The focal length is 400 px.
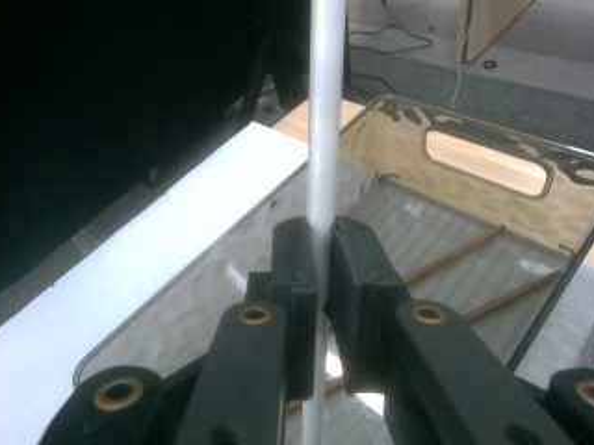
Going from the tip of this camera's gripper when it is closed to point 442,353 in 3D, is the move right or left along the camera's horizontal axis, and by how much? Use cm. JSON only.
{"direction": "right", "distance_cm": 1.7}

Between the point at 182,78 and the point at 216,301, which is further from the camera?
the point at 182,78

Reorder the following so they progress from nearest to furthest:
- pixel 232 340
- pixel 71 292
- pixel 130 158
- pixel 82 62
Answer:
1. pixel 232 340
2. pixel 71 292
3. pixel 82 62
4. pixel 130 158

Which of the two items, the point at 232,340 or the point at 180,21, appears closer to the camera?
the point at 232,340

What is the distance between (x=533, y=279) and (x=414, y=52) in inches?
67.73

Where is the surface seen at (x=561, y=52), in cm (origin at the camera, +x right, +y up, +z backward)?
(100.5, 64.7, -156.1)

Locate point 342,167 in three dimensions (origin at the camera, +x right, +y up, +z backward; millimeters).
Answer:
(33, 40, -293)

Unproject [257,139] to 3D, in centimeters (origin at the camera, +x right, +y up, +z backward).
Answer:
(-4.1, 8.5, -41.2)

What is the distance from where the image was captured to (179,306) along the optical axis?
0.228 meters

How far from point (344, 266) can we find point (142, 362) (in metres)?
0.185

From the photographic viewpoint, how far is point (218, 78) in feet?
4.584

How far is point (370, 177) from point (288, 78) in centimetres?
127.3

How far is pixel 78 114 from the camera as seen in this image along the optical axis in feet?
3.538

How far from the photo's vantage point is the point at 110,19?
1.036 m

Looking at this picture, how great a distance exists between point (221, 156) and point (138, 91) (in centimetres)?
93.5

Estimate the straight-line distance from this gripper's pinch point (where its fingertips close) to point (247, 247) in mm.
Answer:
144

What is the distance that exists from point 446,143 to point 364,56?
1.705 metres

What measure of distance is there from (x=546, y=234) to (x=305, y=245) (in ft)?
0.796

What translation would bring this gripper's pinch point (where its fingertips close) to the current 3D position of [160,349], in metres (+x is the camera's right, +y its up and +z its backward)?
(-0.085, -0.066, -0.120)

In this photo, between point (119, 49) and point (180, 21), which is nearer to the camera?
point (119, 49)

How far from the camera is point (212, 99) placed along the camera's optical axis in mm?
1425

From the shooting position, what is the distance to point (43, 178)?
3.567 feet

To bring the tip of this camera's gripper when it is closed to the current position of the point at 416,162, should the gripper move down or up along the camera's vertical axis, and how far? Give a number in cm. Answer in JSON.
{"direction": "up", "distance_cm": 5.5}

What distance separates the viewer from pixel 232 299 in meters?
0.265

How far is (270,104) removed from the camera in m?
1.675

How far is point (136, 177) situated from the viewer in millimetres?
1333

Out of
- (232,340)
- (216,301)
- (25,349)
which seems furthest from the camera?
(25,349)
